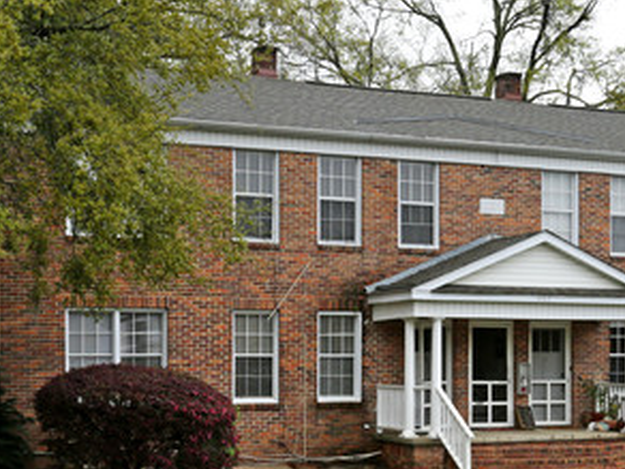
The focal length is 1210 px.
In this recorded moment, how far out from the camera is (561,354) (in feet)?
77.3

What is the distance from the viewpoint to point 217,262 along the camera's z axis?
21430 mm

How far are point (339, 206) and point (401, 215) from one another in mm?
1276

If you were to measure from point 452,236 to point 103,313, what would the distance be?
678 centimetres

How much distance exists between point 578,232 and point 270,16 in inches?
402

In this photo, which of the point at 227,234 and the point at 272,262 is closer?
the point at 227,234

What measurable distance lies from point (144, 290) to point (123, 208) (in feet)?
24.8

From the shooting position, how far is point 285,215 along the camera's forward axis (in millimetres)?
22015

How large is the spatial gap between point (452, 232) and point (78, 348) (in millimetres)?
7312

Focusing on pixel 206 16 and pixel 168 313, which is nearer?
pixel 206 16

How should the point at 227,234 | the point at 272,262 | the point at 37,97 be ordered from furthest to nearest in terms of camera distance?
the point at 272,262 → the point at 227,234 → the point at 37,97

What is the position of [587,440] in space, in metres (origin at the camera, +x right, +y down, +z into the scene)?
(4.94, 3.69, 21.29)

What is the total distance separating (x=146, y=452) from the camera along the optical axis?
1754cm

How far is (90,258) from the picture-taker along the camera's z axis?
14391 mm

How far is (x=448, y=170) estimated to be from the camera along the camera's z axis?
23216 millimetres

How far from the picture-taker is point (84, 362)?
68.2 ft

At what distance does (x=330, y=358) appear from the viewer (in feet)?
72.6

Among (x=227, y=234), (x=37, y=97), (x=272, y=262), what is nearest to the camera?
(x=37, y=97)

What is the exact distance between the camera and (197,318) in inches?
838

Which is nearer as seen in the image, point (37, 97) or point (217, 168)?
point (37, 97)

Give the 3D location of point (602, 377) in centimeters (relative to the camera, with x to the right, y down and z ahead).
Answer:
(577, 285, 2362)

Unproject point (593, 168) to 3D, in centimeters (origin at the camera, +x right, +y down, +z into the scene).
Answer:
(567, -135, 2412)

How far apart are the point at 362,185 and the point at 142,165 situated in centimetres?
877
